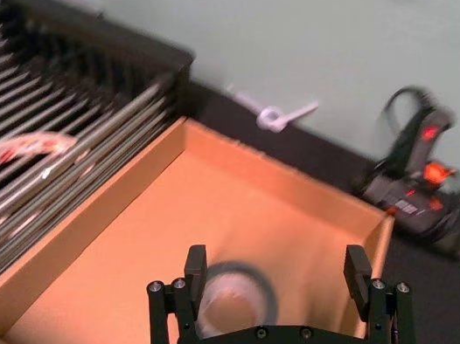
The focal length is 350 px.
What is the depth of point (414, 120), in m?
0.317
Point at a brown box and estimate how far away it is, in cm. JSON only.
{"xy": [73, 298], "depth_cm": 22.9}
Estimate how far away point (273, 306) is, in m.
0.235
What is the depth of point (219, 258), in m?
0.266
